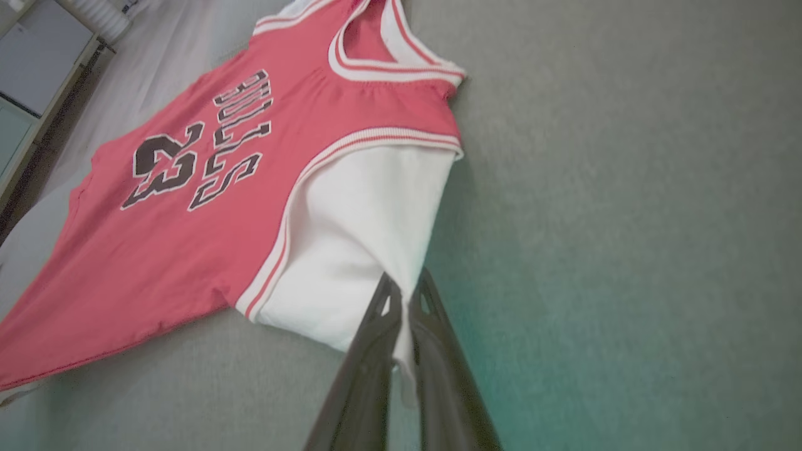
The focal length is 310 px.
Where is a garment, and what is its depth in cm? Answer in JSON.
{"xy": [173, 251], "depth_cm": 21.5}
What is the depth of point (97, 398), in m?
0.214
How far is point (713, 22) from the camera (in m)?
0.154
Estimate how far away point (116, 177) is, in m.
0.280
